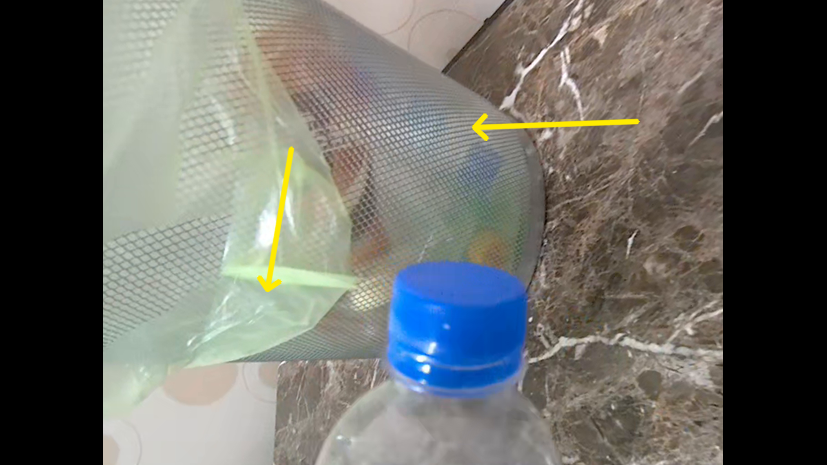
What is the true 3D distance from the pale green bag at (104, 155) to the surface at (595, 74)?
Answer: Approximately 285 mm.
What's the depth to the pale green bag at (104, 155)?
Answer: Estimated at 205 mm.
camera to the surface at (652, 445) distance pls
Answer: Approximately 233 mm.
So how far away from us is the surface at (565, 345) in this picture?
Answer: That's 306 mm.
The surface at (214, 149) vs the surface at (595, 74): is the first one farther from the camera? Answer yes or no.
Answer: No.
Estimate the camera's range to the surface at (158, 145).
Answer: Close to 216 mm.
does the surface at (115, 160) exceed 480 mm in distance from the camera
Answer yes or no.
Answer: No.
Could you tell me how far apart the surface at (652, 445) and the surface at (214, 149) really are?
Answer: I get 259 mm.
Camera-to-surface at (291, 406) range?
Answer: 764 mm or so.
